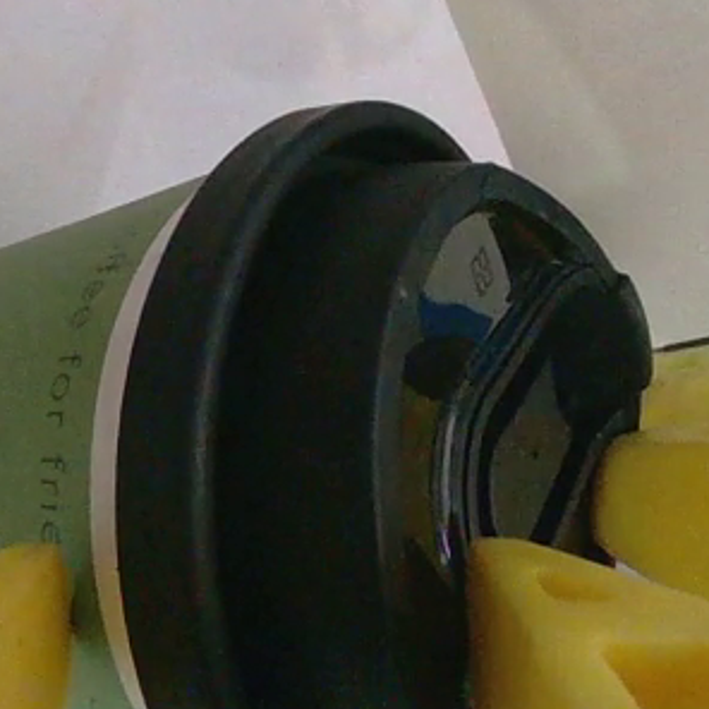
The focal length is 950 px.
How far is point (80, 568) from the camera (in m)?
0.091
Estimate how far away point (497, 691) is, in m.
0.080
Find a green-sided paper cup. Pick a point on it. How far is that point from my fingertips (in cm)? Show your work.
Where the fingertips would meet: at (261, 591), depth ~ 9.4 cm
Green-sided paper cup: at (113, 386), depth ~ 9.2 cm
Ahead = object depth - fingertip depth = 9.2 - 9.4 = -0.2 cm
Right of the fingertips ~ -1.4 cm
Down from the fingertips ~ -2.1 cm
Total distance = sqrt(ahead**2 + right**2 + down**2) = sqrt((-0.2)**2 + (-1.4)**2 + (-2.1)**2) = 2.5 cm
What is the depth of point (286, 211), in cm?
10.1
